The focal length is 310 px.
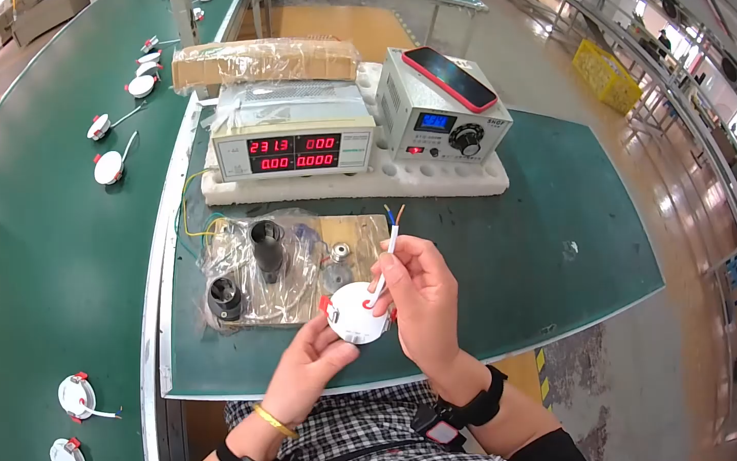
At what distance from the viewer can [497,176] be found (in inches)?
22.42

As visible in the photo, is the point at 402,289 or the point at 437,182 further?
the point at 437,182

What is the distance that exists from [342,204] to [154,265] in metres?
0.329

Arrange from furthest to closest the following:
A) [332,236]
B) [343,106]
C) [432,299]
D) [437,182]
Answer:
[437,182] > [332,236] > [343,106] > [432,299]

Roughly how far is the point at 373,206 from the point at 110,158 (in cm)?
55.1

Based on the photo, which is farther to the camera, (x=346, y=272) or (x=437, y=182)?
(x=437, y=182)

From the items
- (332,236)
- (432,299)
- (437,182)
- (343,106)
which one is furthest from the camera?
(437,182)

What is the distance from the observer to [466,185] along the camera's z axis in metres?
0.554

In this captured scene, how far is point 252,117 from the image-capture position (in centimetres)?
37.4

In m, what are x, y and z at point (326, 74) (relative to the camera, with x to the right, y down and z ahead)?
(-0.060, -0.243, 0.442)

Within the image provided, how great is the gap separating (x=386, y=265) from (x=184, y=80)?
0.414 meters

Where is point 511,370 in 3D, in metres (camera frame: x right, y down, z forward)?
(0.645, 0.599, 1.183)

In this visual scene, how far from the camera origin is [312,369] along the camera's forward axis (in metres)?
0.303

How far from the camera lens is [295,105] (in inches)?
15.66

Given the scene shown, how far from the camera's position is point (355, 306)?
1.117 feet

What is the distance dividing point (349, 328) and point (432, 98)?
35.1 cm

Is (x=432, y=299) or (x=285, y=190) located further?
(x=285, y=190)

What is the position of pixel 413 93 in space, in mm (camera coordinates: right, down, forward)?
(73, -207, 445)

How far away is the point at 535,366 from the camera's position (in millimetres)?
1192

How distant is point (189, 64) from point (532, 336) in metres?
0.715

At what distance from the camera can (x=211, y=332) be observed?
0.381 metres

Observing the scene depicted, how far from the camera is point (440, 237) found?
20.49 inches

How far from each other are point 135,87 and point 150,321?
636 millimetres
